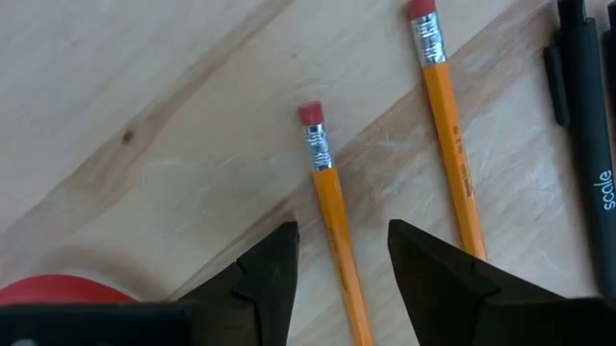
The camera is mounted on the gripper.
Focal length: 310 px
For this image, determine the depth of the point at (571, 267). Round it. It's roughly 0.11 m from the lens.
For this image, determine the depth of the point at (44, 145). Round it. It's roughly 0.07 m from the lens.
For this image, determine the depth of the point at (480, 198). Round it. It's roughly 0.09 m from the lens.
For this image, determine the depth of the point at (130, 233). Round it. It's roughly 0.08 m from the lens.
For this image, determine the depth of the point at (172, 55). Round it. It's roughly 0.07 m from the lens.
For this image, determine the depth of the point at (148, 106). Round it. It's roughly 0.07 m from the lens.
